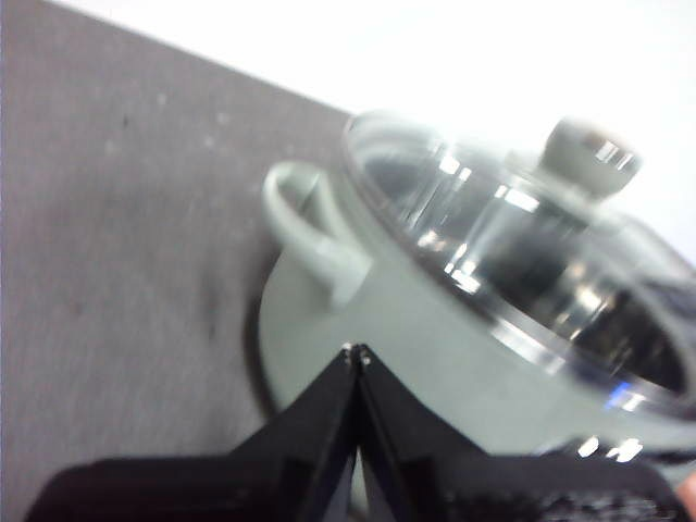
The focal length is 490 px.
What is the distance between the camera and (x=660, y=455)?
7.42 inches

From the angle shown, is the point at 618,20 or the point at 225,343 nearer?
the point at 225,343

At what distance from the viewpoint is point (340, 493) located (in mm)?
99

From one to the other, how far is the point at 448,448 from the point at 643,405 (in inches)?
5.30

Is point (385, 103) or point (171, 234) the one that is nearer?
point (171, 234)

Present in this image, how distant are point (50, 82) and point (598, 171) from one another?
1.538 ft

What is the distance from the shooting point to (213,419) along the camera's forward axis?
257 mm

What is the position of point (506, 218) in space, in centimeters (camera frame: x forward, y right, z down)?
(36.2, 11.0, -3.2)

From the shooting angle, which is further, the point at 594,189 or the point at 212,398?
the point at 212,398

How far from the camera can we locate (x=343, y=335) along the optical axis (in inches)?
8.50

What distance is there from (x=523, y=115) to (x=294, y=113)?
45.6 centimetres

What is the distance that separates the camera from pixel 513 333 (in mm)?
172

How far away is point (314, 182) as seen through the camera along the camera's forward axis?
0.24 metres

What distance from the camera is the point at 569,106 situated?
0.92 m

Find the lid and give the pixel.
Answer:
[522,262]

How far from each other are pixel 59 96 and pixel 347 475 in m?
0.47

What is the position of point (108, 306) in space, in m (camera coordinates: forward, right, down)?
(0.284, -0.142, 0.025)

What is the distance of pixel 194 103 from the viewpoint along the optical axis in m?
0.56
